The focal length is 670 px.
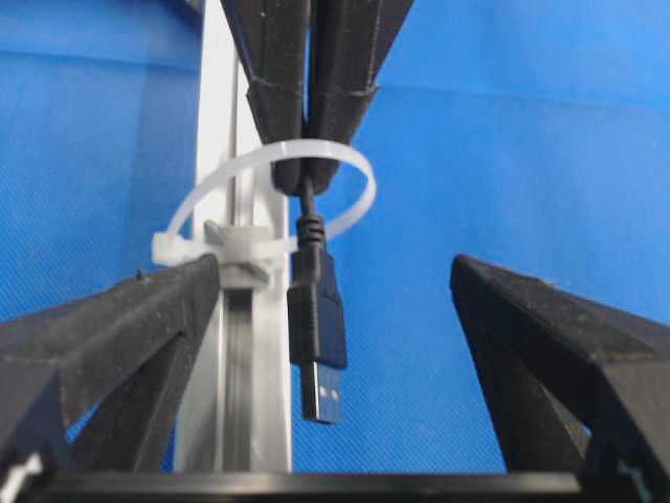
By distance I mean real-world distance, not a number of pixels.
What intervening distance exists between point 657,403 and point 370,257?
0.157m

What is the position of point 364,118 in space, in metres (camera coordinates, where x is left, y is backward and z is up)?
(-0.017, -0.261, 0.050)

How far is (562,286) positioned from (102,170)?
6.56 inches

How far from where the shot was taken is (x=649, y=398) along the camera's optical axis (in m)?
0.075

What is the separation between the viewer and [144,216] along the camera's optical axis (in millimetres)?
225

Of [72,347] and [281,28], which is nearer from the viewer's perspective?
[72,347]

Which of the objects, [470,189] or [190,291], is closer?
[190,291]

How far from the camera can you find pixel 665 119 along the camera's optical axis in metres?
0.286

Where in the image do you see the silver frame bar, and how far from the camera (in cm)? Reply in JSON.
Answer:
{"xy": [243, 347], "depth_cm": 17.3}

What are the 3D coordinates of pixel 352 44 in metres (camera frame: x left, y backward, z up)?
(-0.007, -0.154, 0.047)

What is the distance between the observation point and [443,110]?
0.270m

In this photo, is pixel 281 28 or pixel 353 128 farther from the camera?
pixel 353 128

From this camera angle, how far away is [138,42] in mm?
264

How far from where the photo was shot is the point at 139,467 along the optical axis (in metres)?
0.113

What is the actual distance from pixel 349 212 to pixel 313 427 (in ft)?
0.215

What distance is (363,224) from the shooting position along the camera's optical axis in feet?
0.774

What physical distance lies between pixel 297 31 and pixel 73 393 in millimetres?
97

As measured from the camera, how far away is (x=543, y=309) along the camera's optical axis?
0.105 metres
